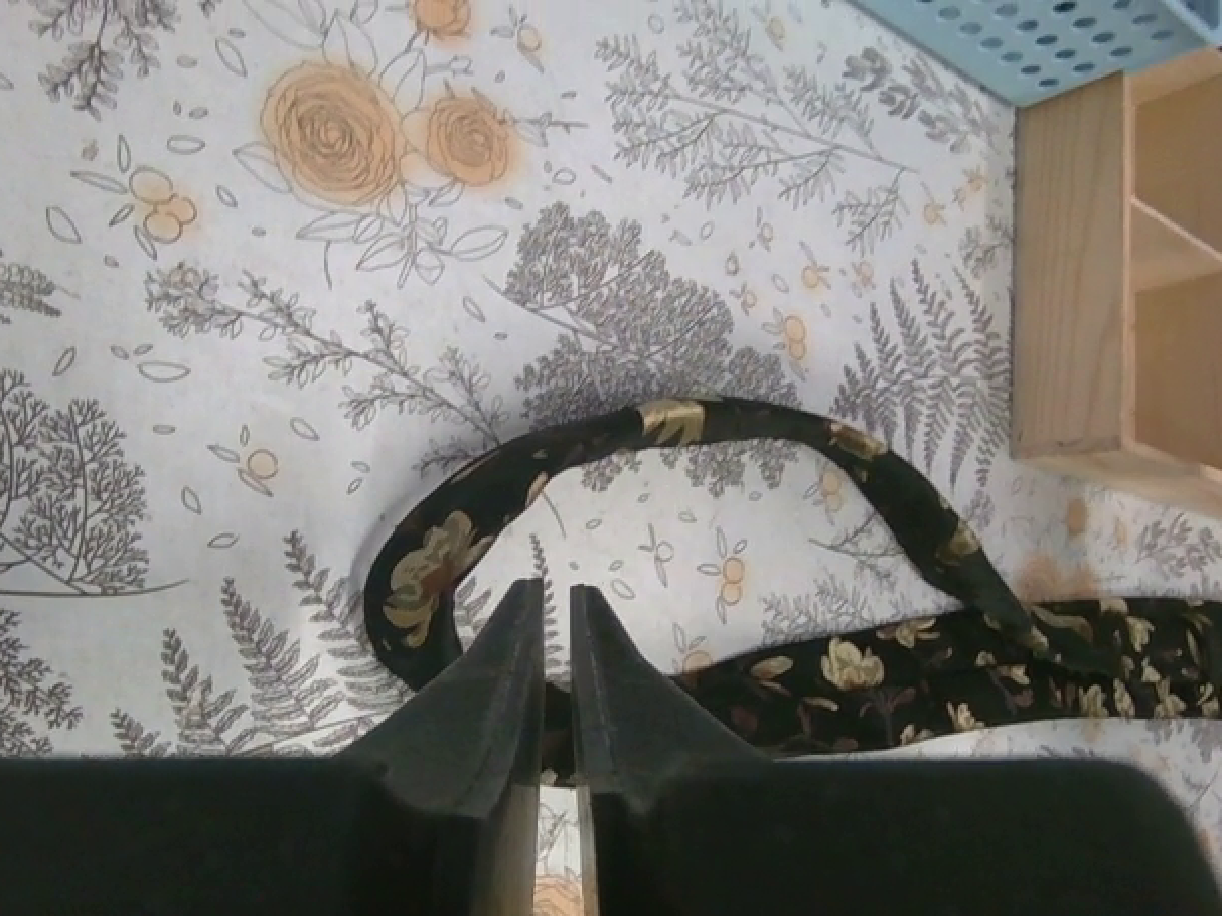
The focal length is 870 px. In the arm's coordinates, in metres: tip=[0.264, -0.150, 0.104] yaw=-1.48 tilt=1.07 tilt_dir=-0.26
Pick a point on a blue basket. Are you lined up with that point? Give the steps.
Blue basket: pixel (1035, 49)
Going straight down, the gripper lands at: (381, 593)
Error right in the picture ≈ 0.275 m
Error up in the picture ≈ 0.232 m
Picture right, in the arm's axes = (cos(yaw), sin(yaw)) = (cos(-1.48), sin(-1.48)) = (0.091, -0.996)
Picture up, in the arm's axes = (-sin(yaw), cos(yaw)) = (0.996, 0.091)
Move = error right * picture right + error up * picture up = 0.275 * (0.091, -0.996) + 0.232 * (0.996, 0.091) = (0.256, -0.253) m
New position = tip + move = (0.264, -0.150) + (0.256, -0.253) = (0.520, -0.403) m
Length of the move = sqrt(0.256^2 + (-0.253)^2) = 0.360 m
Lined up (within 0.02 m)? 0.360 >= 0.02, so no
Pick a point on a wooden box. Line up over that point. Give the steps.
Wooden box: pixel (1218, 260)
Going straight down, the gripper lands at: (381, 593)
Error right in the picture ≈ 0.412 m
Error up in the picture ≈ 0.163 m
Picture right, in the arm's axes = (cos(yaw), sin(yaw)) = (cos(-1.48), sin(-1.48)) = (0.091, -0.996)
Picture up, in the arm's axes = (-sin(yaw), cos(yaw)) = (0.996, 0.091)
Move = error right * picture right + error up * picture up = 0.412 * (0.091, -0.996) + 0.163 * (0.996, 0.091) = (0.200, -0.396) m
New position = tip + move = (0.264, -0.150) + (0.200, -0.396) = (0.464, -0.546) m
Length of the move = sqrt(0.200^2 + (-0.396)^2) = 0.444 m
Lined up to begin with (within 0.02 m)? 0.444 >= 0.02, so no
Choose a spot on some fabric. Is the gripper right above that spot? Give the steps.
Fabric: pixel (1005, 663)
Going straight down, the gripper lands at: (381, 593)
Error right in the picture ≈ 0.286 m
Error up in the picture ≈ -0.031 m
Picture right, in the arm's axes = (cos(yaw), sin(yaw)) = (cos(-1.48), sin(-1.48)) = (0.091, -0.996)
Picture up, in the arm's axes = (-sin(yaw), cos(yaw)) = (0.996, 0.091)
Move = error right * picture right + error up * picture up = 0.286 * (0.091, -0.996) + (-0.031) * (0.996, 0.091) = (-0.005, -0.288) m
New position = tip + move = (0.264, -0.150) + (-0.005, -0.288) = (0.259, -0.438) m
Length of the move = sqrt((-0.005)^2 + (-0.288)^2) = 0.288 m
Lined up (within 0.02 m)? 0.288 >= 0.02, so no
